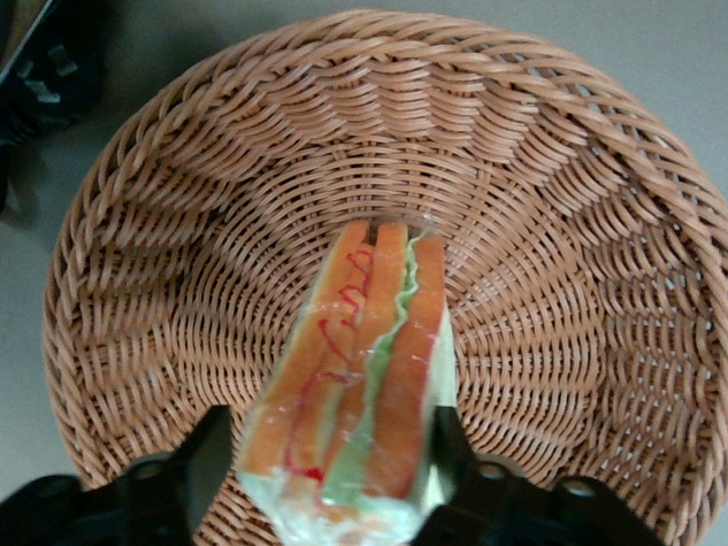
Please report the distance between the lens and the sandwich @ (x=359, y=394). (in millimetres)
137
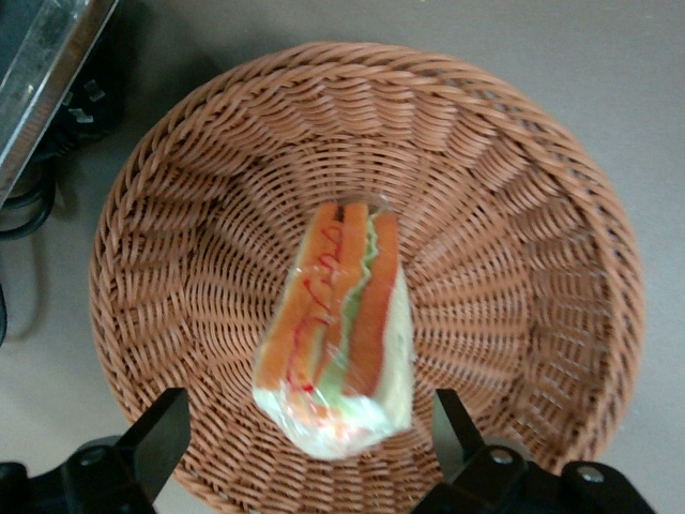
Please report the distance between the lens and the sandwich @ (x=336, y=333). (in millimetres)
157
